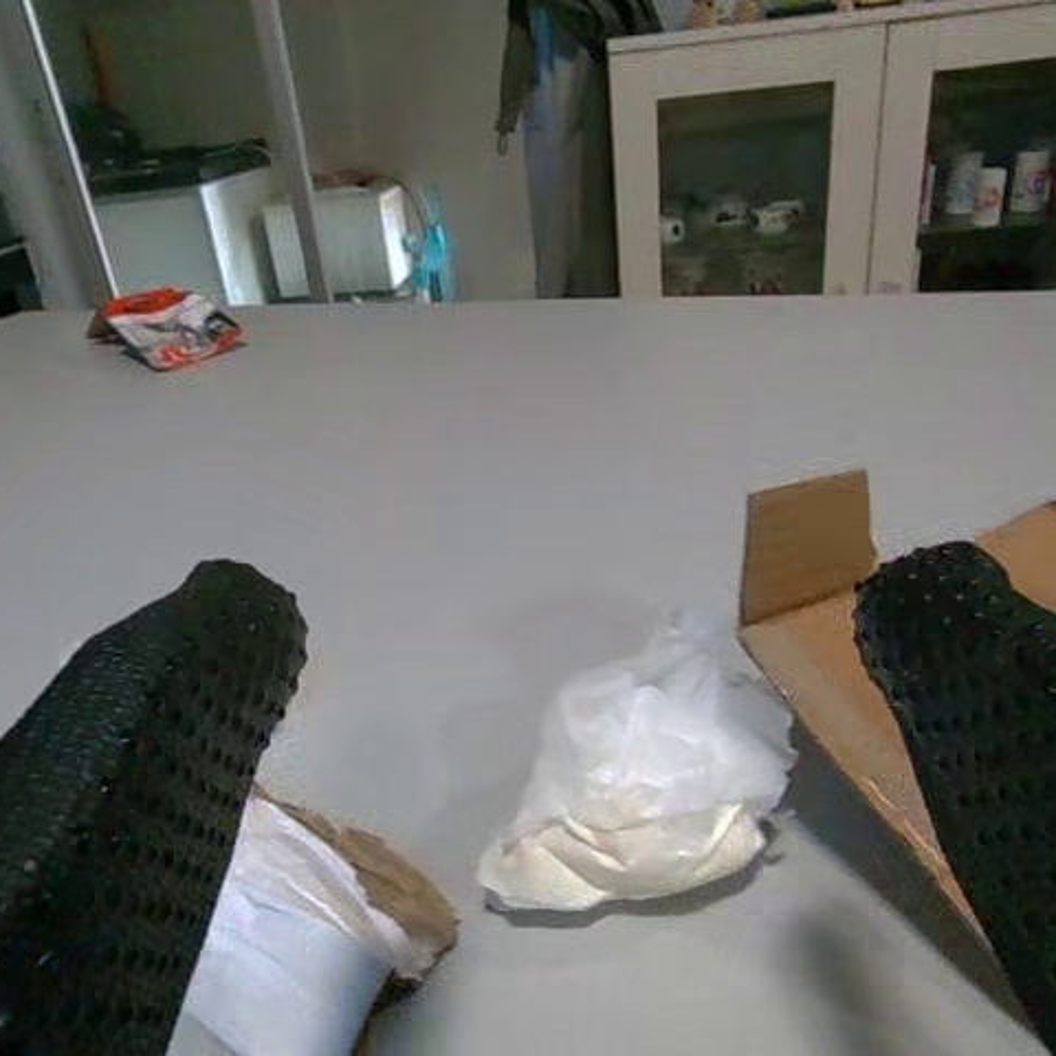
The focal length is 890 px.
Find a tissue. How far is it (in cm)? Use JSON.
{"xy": [639, 771], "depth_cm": 16.9}
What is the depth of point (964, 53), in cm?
103.7
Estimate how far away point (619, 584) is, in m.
0.277
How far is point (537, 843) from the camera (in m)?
0.168
